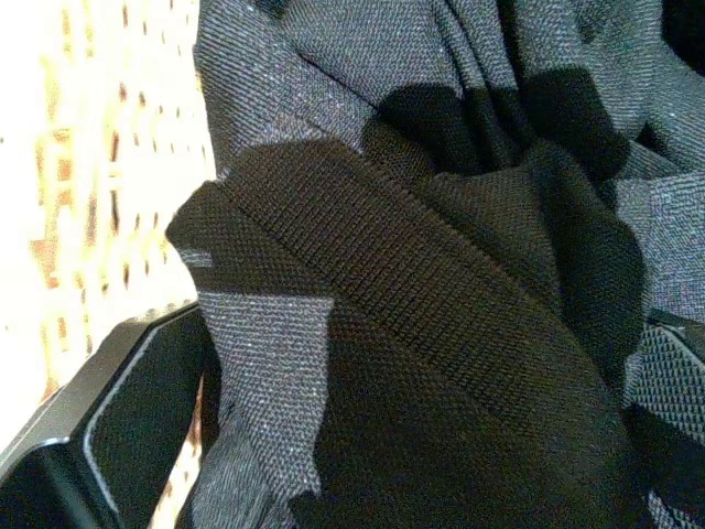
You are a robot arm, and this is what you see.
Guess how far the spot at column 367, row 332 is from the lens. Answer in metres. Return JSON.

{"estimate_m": 0.072}

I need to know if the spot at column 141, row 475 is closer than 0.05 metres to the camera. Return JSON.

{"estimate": false}

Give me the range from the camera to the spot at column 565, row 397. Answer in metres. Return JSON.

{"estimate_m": 0.072}

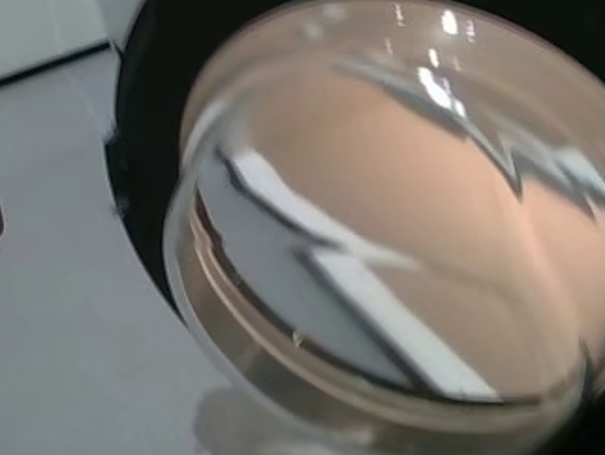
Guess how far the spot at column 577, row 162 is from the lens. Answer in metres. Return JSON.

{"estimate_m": 0.348}

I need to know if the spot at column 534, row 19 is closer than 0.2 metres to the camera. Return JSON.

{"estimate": false}

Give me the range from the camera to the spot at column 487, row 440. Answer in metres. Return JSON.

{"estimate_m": 0.402}

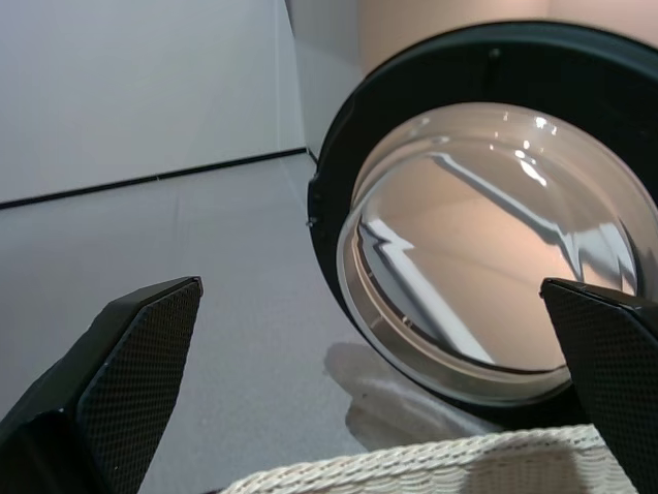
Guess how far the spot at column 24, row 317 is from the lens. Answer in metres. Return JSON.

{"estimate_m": 0.981}

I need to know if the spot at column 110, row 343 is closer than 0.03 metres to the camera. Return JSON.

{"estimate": false}

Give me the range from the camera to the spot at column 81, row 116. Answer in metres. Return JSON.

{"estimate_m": 1.508}

